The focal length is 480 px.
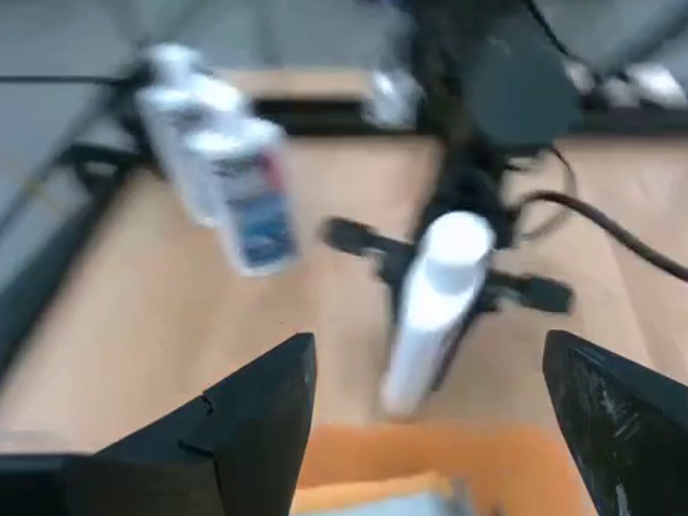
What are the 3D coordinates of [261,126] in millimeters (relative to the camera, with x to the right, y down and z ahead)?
(-63, -101, 376)

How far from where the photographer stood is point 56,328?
0.450 meters

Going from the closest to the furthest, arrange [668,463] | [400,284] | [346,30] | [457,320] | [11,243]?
[668,463] → [457,320] → [400,284] → [11,243] → [346,30]

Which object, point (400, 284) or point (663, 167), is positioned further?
point (663, 167)

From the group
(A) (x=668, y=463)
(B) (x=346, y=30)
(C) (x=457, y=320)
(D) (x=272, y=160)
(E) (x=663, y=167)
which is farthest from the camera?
(B) (x=346, y=30)

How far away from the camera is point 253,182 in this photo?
0.389 m

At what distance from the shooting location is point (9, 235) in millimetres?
1845

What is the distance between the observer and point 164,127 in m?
0.433

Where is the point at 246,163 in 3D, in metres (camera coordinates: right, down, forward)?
(-0.073, -0.072, 0.374)

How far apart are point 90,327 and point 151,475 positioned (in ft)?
1.490

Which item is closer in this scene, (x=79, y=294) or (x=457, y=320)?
(x=457, y=320)

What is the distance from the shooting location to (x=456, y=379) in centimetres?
37.9

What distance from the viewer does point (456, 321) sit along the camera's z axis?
0.751 feet

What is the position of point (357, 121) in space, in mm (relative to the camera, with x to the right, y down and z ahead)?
(18, -173, 611)

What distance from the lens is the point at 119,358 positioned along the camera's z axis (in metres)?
0.423

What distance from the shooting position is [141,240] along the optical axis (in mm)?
520

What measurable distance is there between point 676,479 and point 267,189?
36.3 centimetres

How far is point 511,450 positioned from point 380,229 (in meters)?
0.265

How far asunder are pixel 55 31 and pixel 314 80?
10.282 feet

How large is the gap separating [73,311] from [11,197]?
1923 millimetres

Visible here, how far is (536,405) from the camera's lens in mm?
358

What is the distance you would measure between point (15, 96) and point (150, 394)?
282.5cm

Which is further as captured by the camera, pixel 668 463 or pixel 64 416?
pixel 64 416
